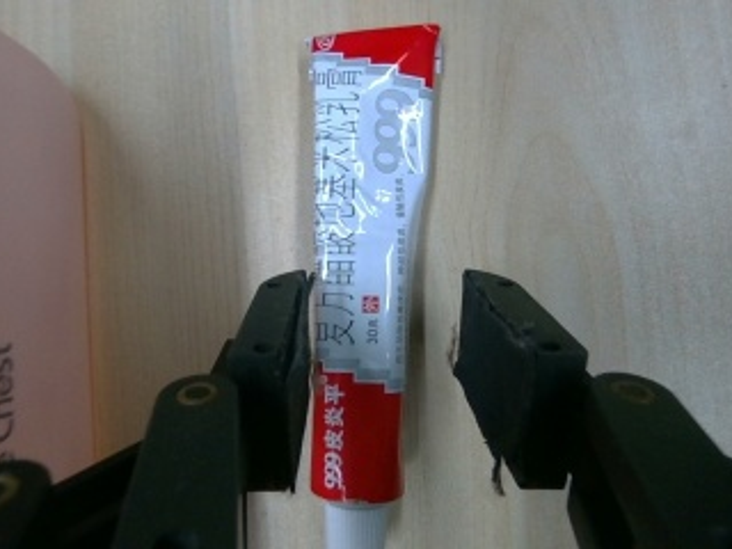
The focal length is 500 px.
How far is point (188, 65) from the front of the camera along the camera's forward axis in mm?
137

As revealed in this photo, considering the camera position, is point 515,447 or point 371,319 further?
point 371,319

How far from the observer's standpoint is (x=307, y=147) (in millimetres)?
132

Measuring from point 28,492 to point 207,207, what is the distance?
0.095 metres

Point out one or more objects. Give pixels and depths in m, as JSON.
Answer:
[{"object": "tube", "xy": [367, 261], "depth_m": 0.112}]

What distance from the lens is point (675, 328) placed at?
12.1 cm

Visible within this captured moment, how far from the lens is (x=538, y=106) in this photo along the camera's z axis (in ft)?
0.416

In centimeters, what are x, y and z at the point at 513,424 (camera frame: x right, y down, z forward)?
(2.1, 2.1, 7.1)

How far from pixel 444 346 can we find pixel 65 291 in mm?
98

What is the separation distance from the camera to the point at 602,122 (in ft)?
0.410

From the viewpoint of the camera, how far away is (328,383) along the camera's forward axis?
11.2cm

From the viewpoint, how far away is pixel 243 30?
0.446 ft

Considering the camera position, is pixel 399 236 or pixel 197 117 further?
pixel 197 117

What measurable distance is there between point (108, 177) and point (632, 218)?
0.140 meters

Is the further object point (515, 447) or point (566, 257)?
point (566, 257)

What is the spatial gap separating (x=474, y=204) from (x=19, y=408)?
116mm

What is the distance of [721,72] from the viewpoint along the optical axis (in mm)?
123

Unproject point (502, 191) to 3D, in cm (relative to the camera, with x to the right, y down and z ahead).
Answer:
(3.4, -2.1, 12.7)
